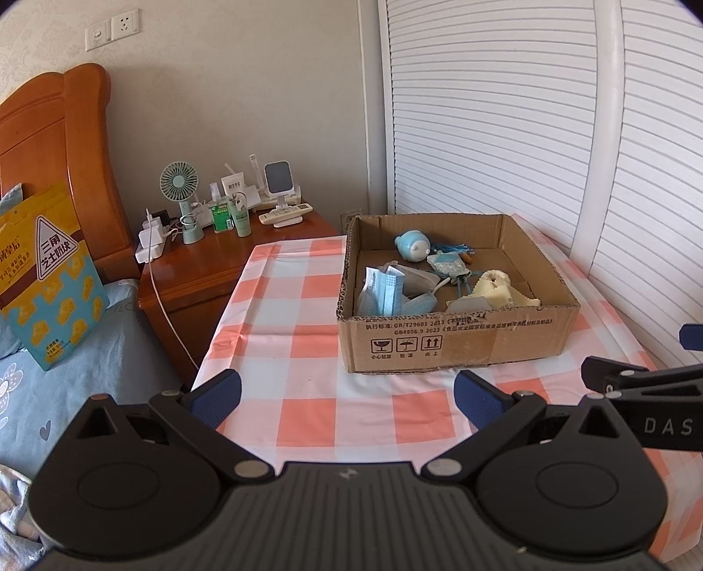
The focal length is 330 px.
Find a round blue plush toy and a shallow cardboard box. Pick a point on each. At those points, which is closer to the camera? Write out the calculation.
Round blue plush toy: at (411, 246), depth ≈ 46.0 cm
Shallow cardboard box: at (457, 338), depth ≈ 30.5 cm
Compare the depths: 30.5 < 46.0
Answer: shallow cardboard box
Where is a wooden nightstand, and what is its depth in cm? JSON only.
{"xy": [207, 272], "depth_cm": 65.0}
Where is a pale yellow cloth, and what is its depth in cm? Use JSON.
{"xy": [498, 292], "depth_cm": 37.0}
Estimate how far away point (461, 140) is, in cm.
71.9
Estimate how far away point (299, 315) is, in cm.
42.9
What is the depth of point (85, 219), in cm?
60.6
